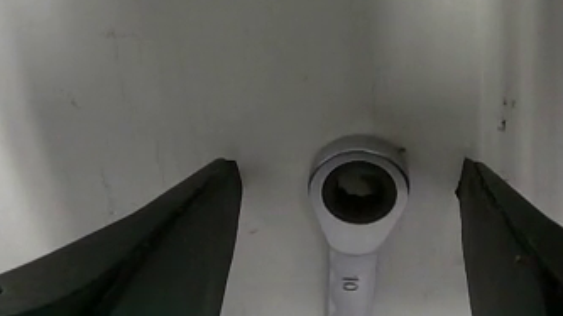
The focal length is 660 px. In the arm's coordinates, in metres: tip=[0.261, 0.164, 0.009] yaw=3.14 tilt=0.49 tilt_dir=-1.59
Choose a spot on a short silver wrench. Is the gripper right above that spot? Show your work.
Short silver wrench: pixel (347, 269)
Where the gripper would land: (347, 176)
Error right in the image ≈ -0.001 m
Error up in the image ≈ -0.025 m
Image right, in the arm's axes = (cos(yaw), sin(yaw)) = (cos(3.14), sin(3.14)) = (-1.000, 0.002)
Image up, in the arm's axes = (-sin(yaw), cos(yaw)) = (-0.002, -1.000)
Move = error right · image right + error up · image up = -0.001 · (-1.000, 0.002) + (-0.025) · (-0.002, -1.000) = (0.001, 0.025) m
Goal = tip + move = (0.261, 0.164) + (0.001, 0.025) = (0.262, 0.189) m
Distance to move = √(0.001² + 0.025²) = 0.025 m
Lined up (within 0.02 m)? 0.025 ≥ 0.02, so no
